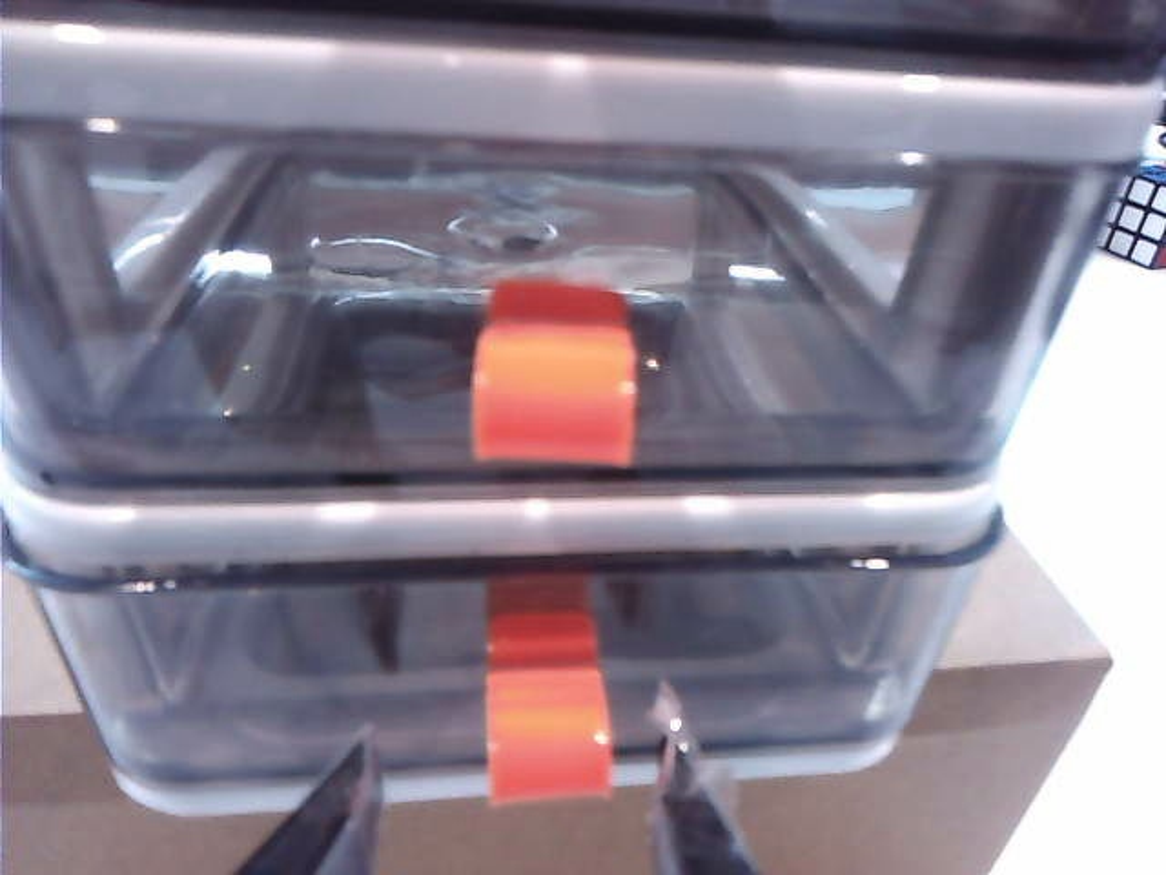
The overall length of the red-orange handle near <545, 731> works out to 3.0 centimeters.
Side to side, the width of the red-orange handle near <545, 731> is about 1.7 centimeters.
